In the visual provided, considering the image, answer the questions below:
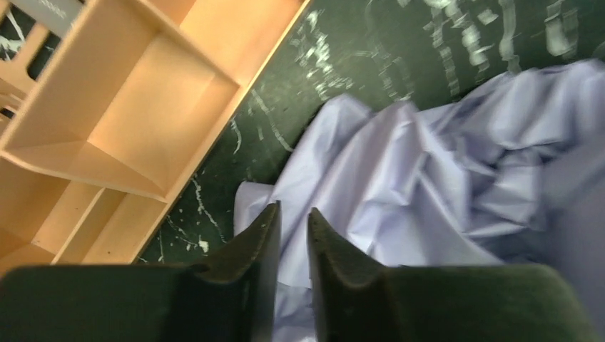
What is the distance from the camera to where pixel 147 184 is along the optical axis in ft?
0.58

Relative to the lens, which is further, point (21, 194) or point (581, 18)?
point (581, 18)

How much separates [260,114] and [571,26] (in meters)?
0.25

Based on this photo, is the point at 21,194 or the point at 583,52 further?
the point at 583,52

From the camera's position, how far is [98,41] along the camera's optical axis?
129 millimetres

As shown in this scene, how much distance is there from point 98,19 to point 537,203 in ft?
0.82

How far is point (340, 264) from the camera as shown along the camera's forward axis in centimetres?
7.7

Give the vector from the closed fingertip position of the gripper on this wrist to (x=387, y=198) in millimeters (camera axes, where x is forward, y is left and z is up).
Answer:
(33, -56, 3)

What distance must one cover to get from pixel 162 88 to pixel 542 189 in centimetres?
23.9

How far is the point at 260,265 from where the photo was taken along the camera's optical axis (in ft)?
0.26

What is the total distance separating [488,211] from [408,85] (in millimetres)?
104

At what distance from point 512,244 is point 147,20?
25.4 centimetres

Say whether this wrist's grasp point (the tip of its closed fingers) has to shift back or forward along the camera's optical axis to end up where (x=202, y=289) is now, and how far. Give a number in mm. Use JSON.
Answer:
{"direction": "back", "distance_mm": 111}

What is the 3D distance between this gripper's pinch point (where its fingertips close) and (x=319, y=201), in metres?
0.05

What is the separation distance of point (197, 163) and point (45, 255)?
0.12m

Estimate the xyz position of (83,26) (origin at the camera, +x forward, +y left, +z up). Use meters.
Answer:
(0.115, 0.081, 0.056)

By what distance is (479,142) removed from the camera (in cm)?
20.7

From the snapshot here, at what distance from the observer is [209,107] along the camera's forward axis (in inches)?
7.25

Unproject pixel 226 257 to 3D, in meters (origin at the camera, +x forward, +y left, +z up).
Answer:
(0.083, 0.019, -0.022)

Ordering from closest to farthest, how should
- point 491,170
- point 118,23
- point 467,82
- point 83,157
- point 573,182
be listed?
point 118,23 → point 83,157 → point 573,182 → point 491,170 → point 467,82

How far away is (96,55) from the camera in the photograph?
5.29 inches

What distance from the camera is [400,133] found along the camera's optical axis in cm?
17.3

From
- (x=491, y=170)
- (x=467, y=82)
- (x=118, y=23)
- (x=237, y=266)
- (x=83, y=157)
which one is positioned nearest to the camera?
(x=237, y=266)

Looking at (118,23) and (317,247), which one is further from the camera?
(118,23)

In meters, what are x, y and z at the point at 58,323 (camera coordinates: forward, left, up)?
(0.030, 0.024, -0.015)

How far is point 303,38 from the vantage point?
21.2 cm

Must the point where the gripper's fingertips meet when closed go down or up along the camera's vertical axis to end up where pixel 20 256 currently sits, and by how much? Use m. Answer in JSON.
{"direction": "down", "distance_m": 0.032}
